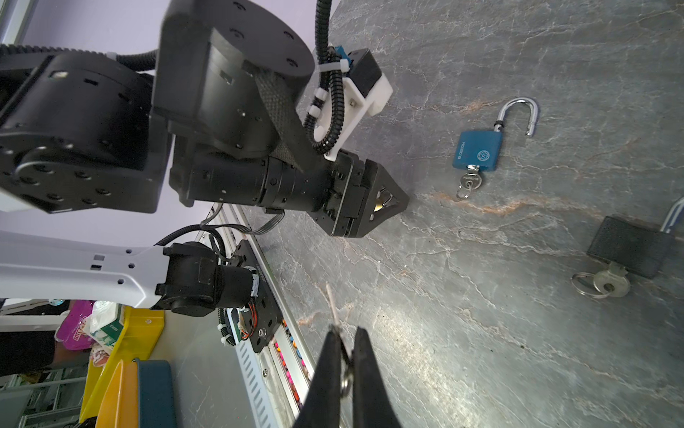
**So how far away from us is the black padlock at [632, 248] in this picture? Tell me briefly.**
It's about 15.8 cm away.

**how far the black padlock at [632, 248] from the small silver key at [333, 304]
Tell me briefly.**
They're about 26.2 cm apart.

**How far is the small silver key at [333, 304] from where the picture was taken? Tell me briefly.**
I'd estimate 30.5 cm.

